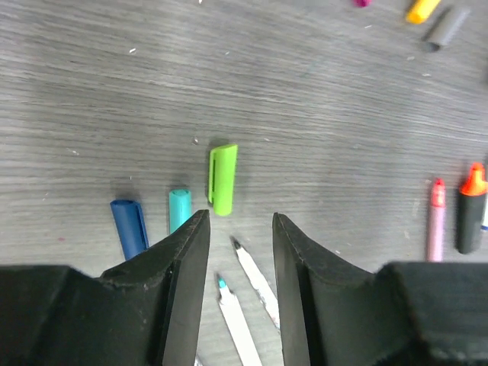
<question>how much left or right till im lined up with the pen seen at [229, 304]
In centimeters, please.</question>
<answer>left 0.8</answer>
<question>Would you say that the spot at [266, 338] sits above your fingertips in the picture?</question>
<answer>no</answer>
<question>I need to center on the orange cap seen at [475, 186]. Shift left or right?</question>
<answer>right</answer>
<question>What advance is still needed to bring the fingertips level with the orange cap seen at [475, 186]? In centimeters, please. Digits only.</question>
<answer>8.5</answer>
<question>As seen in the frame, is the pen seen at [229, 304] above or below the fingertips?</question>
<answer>below</answer>
